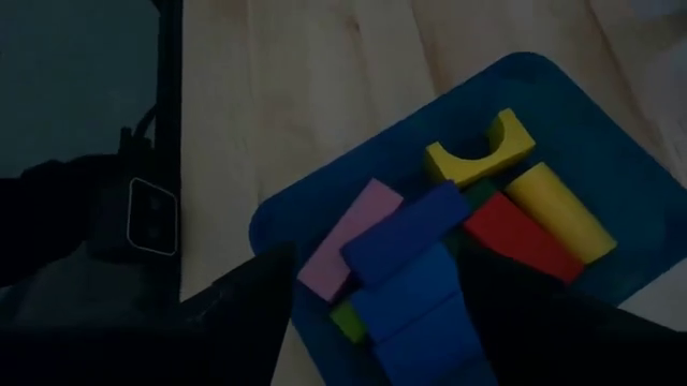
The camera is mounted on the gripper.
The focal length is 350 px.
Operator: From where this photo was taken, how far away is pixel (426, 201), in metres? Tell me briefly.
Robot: From the lens, pixel (426, 201) is about 0.180 m away.
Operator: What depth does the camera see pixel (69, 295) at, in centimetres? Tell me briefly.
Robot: Seen from the camera, pixel (69, 295) lies at a depth of 22.8 cm.
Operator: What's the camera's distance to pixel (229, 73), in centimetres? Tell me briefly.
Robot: The z-distance from the camera to pixel (229, 73) is 27.8 cm.
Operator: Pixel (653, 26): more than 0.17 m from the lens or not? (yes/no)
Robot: Yes.
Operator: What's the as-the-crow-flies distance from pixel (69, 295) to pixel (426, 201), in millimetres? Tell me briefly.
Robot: In the real scene, pixel (69, 295) and pixel (426, 201) are separated by 238 mm, point to point.
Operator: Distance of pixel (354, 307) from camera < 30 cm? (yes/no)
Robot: Yes.
